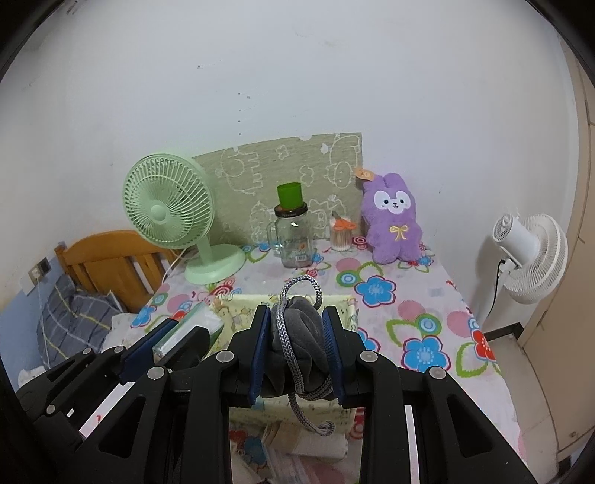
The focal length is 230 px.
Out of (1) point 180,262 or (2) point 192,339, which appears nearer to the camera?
(2) point 192,339

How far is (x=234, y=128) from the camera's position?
19.96 inches

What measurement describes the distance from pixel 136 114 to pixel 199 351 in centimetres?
73.5

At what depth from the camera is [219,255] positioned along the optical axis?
591 mm

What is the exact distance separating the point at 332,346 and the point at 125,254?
2.957 feet

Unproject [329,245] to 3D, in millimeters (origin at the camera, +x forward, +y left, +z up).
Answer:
(601, -89, 25)

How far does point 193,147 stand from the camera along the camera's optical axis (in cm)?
53.4

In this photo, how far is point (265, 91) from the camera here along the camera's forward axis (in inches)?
17.80

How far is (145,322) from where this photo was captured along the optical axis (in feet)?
1.37

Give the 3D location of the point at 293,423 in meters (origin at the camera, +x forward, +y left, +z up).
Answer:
(0.198, 0.003, -0.181)

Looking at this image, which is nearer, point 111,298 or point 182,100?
point 182,100

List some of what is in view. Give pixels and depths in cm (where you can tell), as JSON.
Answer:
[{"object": "purple plush rabbit", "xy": [396, 220], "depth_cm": 47.1}, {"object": "braided grey-white cord", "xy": [281, 322]}, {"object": "tissue pack", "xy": [203, 317], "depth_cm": 14.0}, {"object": "white fan", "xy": [528, 253]}]

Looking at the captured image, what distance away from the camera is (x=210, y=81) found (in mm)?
435

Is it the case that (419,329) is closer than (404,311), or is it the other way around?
(419,329)

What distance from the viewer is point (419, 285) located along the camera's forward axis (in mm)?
415

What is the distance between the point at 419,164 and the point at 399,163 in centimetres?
6.0

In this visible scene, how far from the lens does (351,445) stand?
193 millimetres

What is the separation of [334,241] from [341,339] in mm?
489
